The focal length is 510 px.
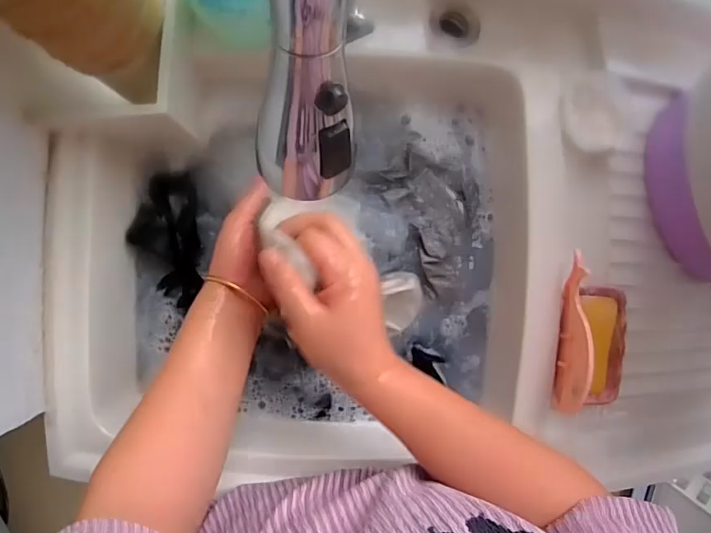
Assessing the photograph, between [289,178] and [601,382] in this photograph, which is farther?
[601,382]

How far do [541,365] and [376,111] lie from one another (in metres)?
0.338

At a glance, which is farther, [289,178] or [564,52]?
[564,52]

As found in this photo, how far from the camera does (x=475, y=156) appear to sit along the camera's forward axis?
0.589 m

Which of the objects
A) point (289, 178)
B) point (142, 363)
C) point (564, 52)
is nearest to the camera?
point (289, 178)

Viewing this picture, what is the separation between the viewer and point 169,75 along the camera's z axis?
416 mm

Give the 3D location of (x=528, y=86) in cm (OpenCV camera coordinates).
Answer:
(19.3, -18.9, 50.2)

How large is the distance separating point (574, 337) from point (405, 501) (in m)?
0.255

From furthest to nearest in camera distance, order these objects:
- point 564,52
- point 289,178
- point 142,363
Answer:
point 142,363
point 564,52
point 289,178

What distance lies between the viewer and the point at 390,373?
0.380 m

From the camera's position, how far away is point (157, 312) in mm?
575

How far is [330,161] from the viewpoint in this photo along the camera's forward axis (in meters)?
0.225

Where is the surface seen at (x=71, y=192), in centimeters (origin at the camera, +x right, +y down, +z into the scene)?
(-29.6, -7.8, 47.0)

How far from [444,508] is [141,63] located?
0.454 metres

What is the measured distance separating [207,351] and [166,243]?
0.186m

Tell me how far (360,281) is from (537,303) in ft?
0.771

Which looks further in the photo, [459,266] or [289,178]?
[459,266]

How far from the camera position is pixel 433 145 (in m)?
0.577

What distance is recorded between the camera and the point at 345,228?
40.3 centimetres

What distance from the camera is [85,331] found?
1.561 ft

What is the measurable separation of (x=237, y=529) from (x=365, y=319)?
217 millimetres

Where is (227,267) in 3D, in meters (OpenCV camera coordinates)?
(-0.116, 0.001, 0.451)

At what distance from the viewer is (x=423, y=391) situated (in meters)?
0.380
